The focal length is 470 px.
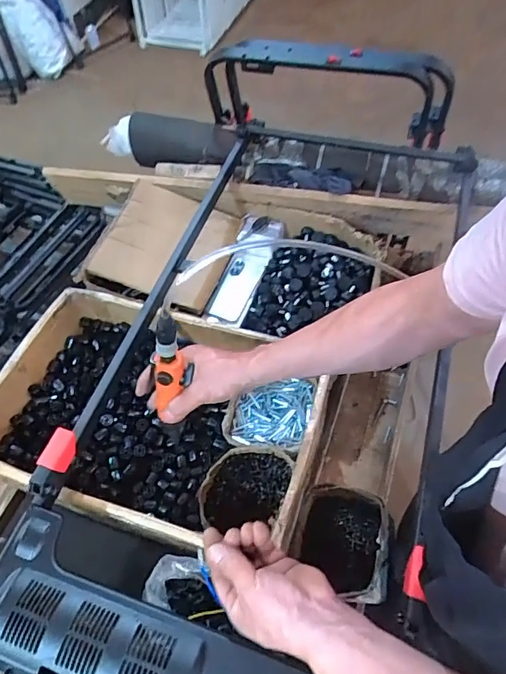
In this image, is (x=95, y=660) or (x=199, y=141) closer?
(x=95, y=660)

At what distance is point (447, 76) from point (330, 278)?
0.461m

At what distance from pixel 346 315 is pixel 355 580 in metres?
0.406

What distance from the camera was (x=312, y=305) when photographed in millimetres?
911

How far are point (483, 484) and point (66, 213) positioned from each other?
5.187ft

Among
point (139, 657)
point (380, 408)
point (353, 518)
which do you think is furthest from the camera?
point (380, 408)

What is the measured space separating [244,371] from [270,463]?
24.7cm

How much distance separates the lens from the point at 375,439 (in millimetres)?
904

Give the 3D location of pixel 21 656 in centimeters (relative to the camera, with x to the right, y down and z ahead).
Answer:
(-24.8, 34.4, 50.0)

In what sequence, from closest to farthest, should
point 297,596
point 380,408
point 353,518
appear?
point 297,596 → point 353,518 → point 380,408

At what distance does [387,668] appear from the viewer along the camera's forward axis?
0.389 meters

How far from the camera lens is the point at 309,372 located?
597 mm

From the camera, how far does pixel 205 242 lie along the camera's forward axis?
3.273 ft

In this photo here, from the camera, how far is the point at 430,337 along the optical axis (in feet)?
1.748

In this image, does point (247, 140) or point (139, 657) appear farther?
point (247, 140)

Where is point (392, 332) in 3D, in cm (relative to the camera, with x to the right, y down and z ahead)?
(16.1, -0.5, 53.6)

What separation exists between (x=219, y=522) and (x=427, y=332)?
17.54 inches

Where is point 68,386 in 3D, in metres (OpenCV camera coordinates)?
(-0.337, 0.091, 0.852)

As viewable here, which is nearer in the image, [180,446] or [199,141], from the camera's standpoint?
[180,446]

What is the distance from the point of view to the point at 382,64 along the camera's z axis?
2.865 feet

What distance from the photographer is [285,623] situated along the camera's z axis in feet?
1.414

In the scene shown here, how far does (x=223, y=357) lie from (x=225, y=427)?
0.772 ft

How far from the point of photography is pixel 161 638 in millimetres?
507
